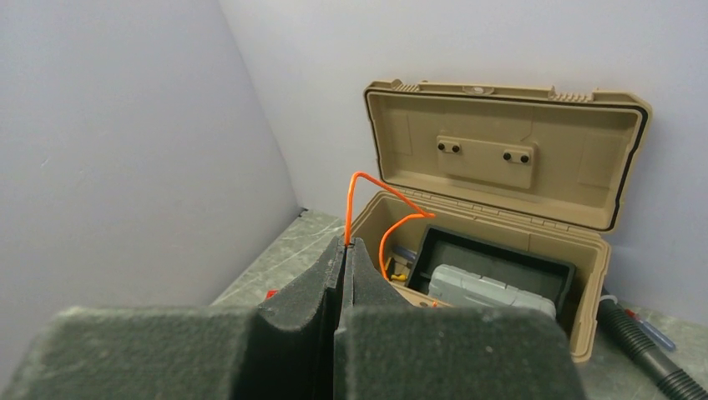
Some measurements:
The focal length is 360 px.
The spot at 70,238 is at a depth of sixty-five centimetres.
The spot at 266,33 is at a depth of seventy-eight centimetres.
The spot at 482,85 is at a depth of fifty-six centimetres.
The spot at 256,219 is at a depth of one hundred one centimetres.
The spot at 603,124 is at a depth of fifty-one centimetres.
